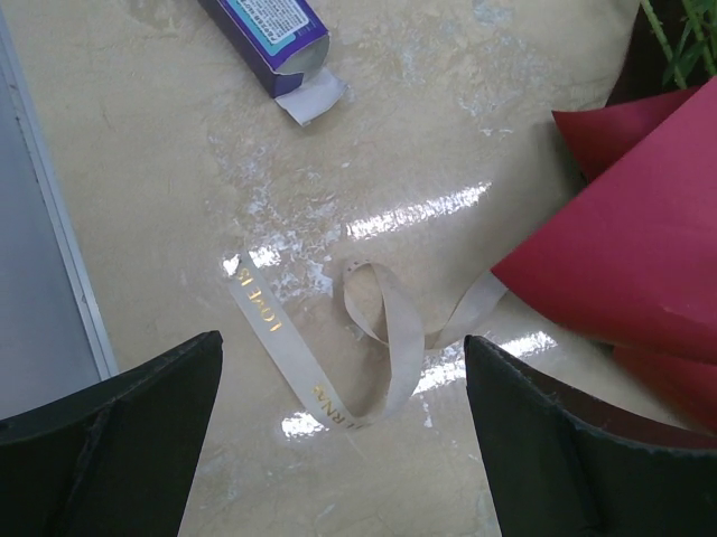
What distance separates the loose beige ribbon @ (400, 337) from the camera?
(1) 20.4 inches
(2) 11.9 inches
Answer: (2) 11.9 inches
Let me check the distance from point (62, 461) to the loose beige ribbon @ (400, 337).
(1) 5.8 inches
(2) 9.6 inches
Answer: (2) 9.6 inches
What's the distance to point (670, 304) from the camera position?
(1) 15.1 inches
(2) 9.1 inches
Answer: (2) 9.1 inches
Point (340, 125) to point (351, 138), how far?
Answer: 0.5 inches
